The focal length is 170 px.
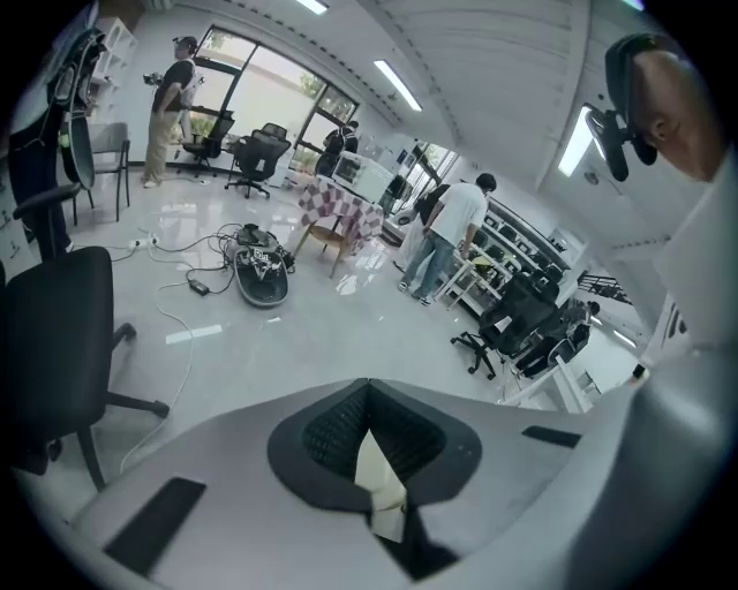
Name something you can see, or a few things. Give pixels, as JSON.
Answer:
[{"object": "small cream scrap", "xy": [381, 474]}]

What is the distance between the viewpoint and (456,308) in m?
2.668

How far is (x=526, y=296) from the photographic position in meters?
1.168

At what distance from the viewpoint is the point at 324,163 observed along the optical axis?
256.1 cm

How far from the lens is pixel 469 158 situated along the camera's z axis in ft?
9.552

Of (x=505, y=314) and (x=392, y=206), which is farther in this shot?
(x=392, y=206)

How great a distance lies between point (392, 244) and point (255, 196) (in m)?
2.742

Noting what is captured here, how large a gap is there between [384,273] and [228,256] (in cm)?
170.9

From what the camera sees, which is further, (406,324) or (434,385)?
(406,324)

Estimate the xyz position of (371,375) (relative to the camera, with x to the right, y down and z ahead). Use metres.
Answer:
(0.035, 0.484, 0.972)

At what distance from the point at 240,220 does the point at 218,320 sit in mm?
1291

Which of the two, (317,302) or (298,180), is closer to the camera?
(317,302)

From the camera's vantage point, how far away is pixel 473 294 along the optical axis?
341.3 centimetres

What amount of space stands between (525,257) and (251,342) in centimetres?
361.9

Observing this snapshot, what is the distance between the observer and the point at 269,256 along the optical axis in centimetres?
107.8

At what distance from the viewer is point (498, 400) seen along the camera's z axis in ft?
4.438

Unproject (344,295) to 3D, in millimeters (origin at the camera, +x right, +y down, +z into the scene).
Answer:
(-181, 17, 1439)

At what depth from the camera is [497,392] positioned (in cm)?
144.5
